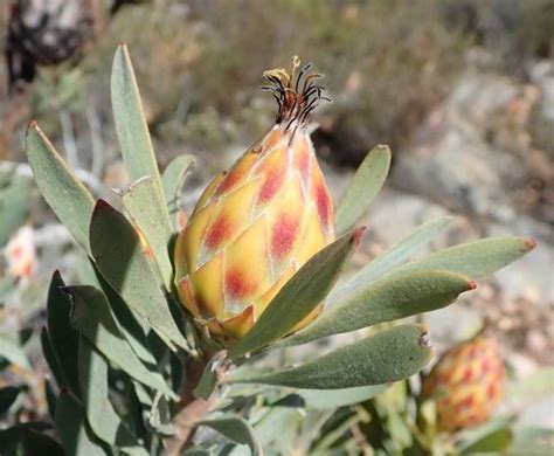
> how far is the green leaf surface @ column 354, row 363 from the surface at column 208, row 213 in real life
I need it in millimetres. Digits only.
53
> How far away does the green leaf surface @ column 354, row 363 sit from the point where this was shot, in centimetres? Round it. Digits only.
29
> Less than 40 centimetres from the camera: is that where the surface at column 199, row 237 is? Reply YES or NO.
YES
